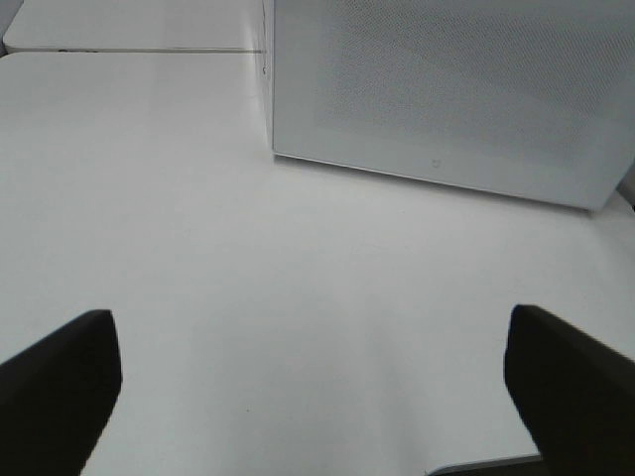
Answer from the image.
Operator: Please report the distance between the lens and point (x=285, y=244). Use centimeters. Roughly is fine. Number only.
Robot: 47
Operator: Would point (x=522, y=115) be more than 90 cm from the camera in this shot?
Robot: No.
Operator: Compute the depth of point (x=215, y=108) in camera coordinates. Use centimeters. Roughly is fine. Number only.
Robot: 61
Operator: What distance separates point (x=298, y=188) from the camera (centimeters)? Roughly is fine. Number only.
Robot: 52
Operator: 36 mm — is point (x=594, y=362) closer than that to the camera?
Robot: No.
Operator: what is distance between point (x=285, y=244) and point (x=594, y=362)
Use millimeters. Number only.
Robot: 389
